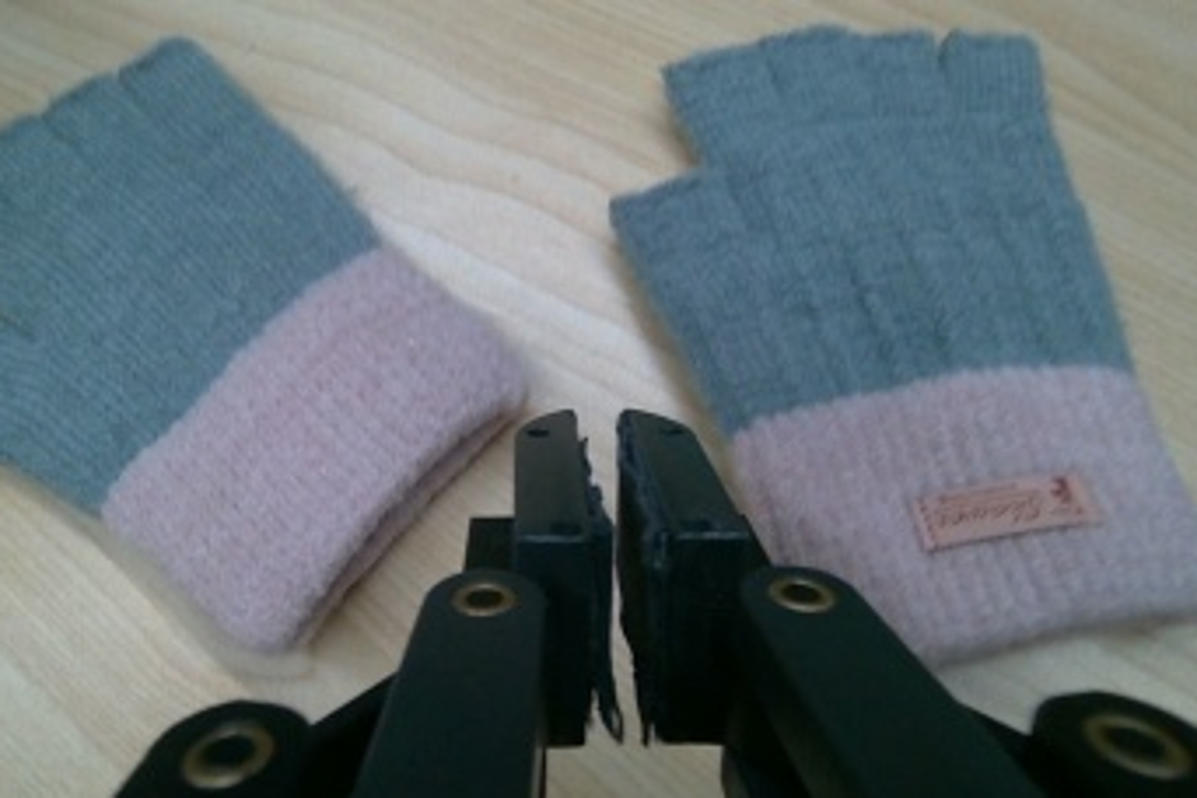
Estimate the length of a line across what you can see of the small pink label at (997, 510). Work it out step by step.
Actual size ≈ 3.0 cm
Opposite edges: (920, 524), (1082, 496)
Size in pixels = √((1082 − 920)² + (524 − 496)²) = 164 px
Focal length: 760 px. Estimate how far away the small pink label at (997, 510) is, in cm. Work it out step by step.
Distance from the camera = focal length × actual size / size in pixels = 760 × 3.0 / 164 = 13.9 cm
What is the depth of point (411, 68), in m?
0.210
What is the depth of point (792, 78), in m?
0.187
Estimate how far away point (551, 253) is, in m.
0.185
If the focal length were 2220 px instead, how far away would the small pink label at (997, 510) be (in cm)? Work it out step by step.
Distance from the camera = focal length × actual size / size in pixels = 2220 × 3.0 / 164 = 40.6 cm
